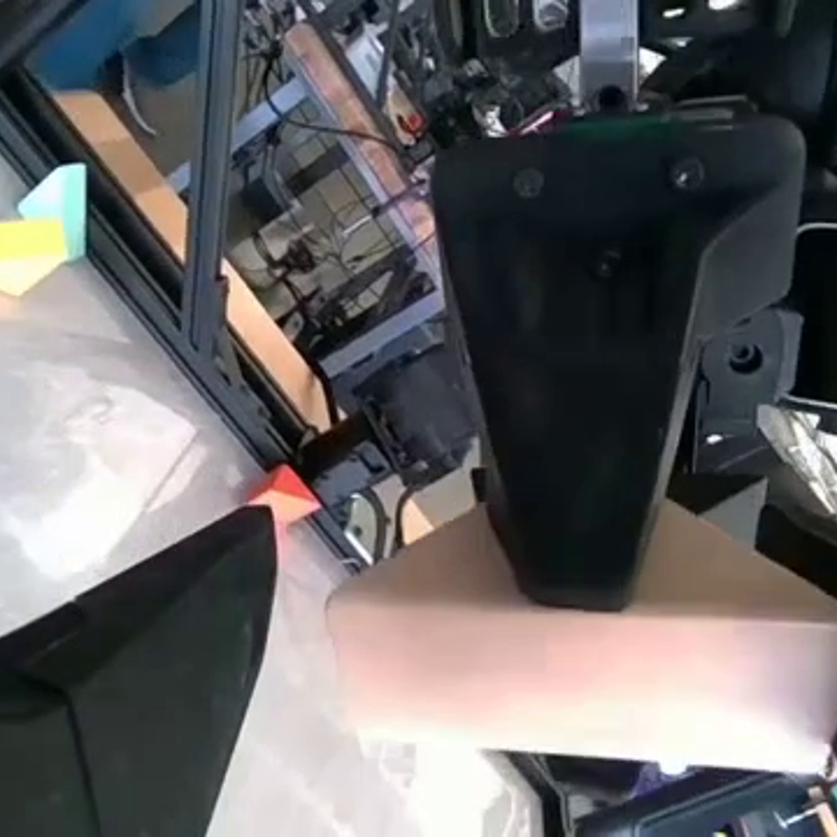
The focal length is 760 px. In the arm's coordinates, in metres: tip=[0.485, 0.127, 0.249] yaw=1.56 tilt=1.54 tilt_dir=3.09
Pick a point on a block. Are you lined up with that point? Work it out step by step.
Block: pixel (3, 254)
Going straight down, the gripper lands at: (505, 545)
Gap right in the picture ≈ -0.121 m
Gap up in the picture ≈ 0.311 m
Picture right, in the arm's axes = (cos(yaw), sin(yaw)) = (cos(1.56), sin(1.56)) = (0.011, 1.000)
Picture up, in the arm's axes = (-sin(yaw), cos(yaw)) = (-1.000, 0.011)
Move = gap right · picture right + gap up · picture up = -0.121 · (0.011, 1.000) + 0.311 · (-1.000, 0.011) = (-0.312, -0.118) m
Target = tip + move = (0.485, 0.127) + (-0.312, -0.118) = (0.173, 0.009) m
Length of the move = √((-0.312)² + (-0.118)²) = 0.334 m
Lined up (within 0.02 m)? 0.334 ≥ 0.02, so no
